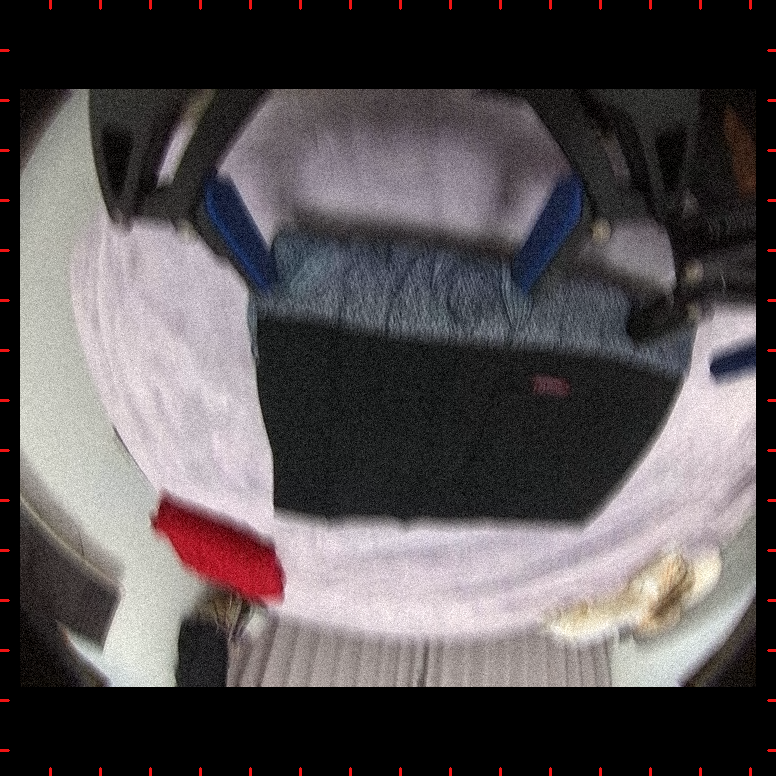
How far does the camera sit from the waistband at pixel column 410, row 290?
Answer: 113 millimeters
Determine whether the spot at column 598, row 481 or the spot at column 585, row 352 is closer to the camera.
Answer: the spot at column 585, row 352
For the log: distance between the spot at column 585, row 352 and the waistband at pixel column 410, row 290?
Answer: 91 millimeters
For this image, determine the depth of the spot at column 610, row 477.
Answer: 166 millimeters
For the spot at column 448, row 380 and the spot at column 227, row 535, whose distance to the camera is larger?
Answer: the spot at column 227, row 535
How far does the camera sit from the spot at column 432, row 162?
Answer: 117 millimeters
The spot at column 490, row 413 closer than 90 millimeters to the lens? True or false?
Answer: false
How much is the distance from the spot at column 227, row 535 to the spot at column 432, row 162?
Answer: 491 millimeters
